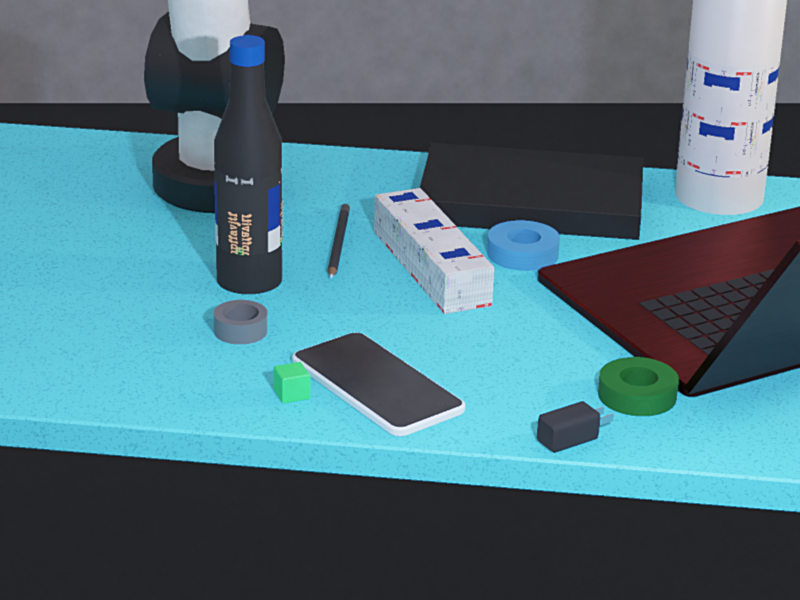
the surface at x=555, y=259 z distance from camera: 1.97 meters
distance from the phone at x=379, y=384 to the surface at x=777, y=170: 2.86 meters
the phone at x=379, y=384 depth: 1.75 meters
